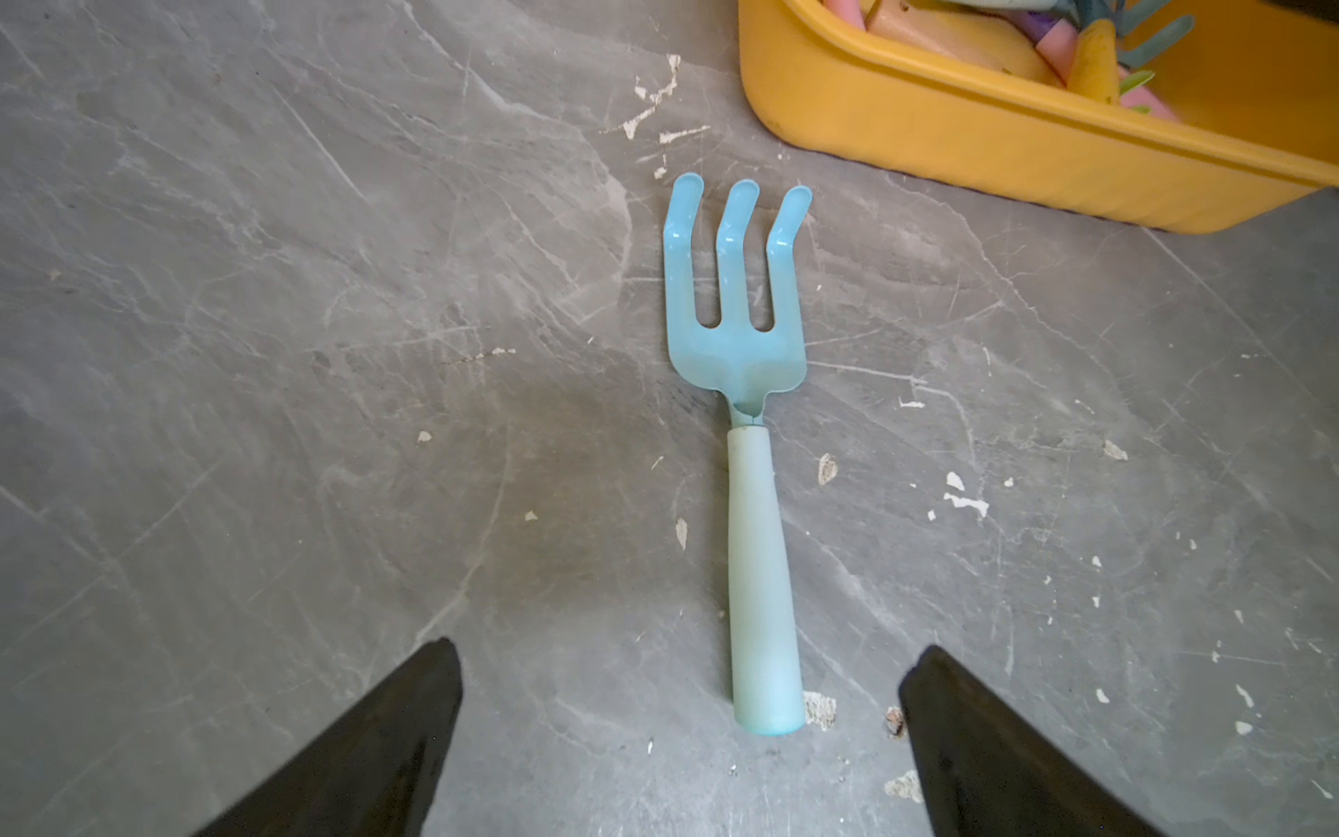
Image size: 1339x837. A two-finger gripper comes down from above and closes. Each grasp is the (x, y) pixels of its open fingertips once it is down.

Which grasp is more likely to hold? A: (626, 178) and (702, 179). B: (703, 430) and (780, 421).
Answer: B

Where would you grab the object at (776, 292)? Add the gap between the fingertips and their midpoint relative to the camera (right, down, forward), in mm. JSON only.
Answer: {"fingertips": [[699, 435], [782, 438]], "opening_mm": 38, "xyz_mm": [30, 13, 201]}

